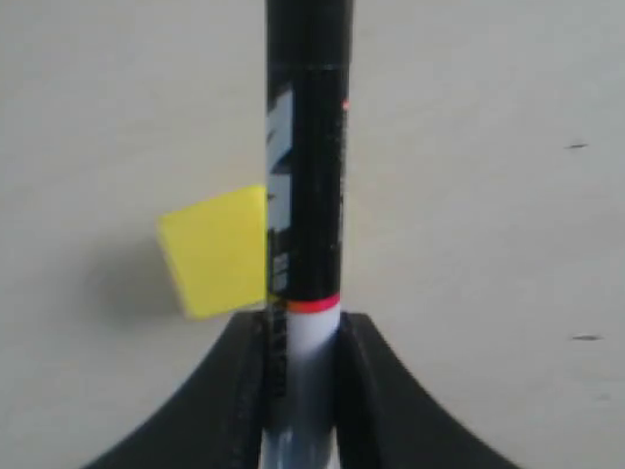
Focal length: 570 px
1. How far does the camera sit from the point at column 346, row 5?
around 8.2 cm
2. Hey, which is nearer the camera, the point at column 573, row 352 or the point at column 130, row 381?
the point at column 573, row 352
3. What's the range from the camera to the point at column 381, row 418?
around 8.0 cm
4. Let me know the depth of the point at column 373, row 379.
around 9.0 cm
5. How far is the point at column 109, row 94 from me, looking through this camera?
around 36.7 cm
6. What's the camera's distance to the point at column 71, row 308?
around 38.2 cm
7. Based on this photo, what's the distance between the point at column 71, row 308 and the point at column 573, row 352?
around 30.7 cm
